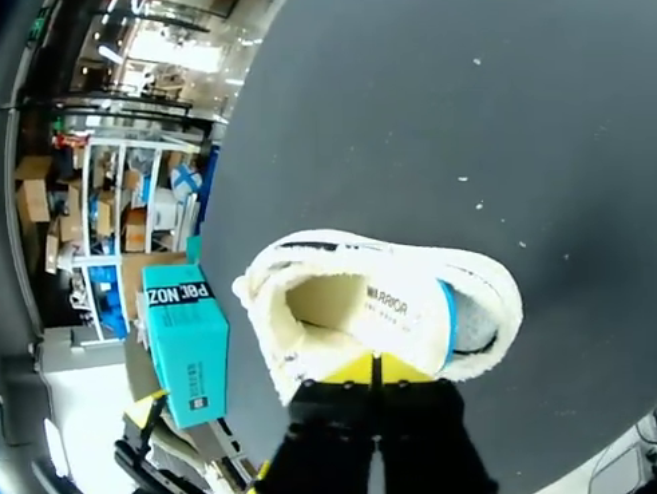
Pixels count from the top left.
Report the depth value at the point at 450,101.
A. 0.292 meters
B. 0.176 meters

B. 0.176 meters

Report the depth value at the point at 439,221.
A. 0.188 meters
B. 0.115 meters

A. 0.188 meters

Report the depth value at the point at 577,311.
A. 0.116 meters
B. 0.080 meters

A. 0.116 meters

